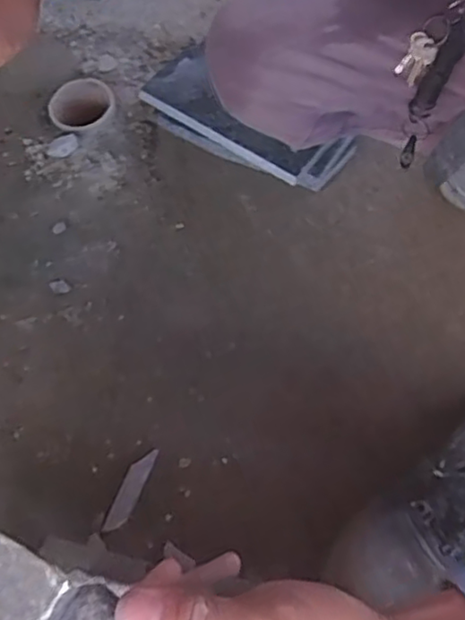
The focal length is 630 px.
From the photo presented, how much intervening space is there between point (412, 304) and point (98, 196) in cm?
39.9

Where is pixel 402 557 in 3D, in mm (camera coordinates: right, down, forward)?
(140, 200, 529)

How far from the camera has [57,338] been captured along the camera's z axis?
70.0cm

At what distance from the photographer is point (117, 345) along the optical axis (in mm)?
691

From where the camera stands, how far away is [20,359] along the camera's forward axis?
0.690 m

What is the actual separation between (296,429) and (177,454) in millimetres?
118

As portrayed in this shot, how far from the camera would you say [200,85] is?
75.1 cm

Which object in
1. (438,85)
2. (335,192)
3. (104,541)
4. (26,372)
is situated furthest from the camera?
(335,192)

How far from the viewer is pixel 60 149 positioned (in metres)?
0.800

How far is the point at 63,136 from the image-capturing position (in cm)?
80.3

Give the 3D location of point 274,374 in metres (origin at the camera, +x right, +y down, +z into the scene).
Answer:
(0.046, 0.067, 0.676)

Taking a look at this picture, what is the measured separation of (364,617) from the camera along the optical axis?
0.274 meters

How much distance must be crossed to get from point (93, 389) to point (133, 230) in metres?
0.188

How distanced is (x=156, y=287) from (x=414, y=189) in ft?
1.101

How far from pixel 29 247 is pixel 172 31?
392mm

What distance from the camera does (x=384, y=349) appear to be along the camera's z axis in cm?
67.7

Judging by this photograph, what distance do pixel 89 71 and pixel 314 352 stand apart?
50.1 cm

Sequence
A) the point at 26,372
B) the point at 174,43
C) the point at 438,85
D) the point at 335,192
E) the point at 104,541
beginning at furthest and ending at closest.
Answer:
the point at 174,43
the point at 335,192
the point at 26,372
the point at 104,541
the point at 438,85

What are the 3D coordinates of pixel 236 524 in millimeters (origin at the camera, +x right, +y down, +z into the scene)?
(6, 193, 606)

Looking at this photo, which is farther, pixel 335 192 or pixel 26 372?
pixel 335 192

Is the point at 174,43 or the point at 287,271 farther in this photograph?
the point at 174,43

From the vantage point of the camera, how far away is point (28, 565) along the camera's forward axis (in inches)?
9.39
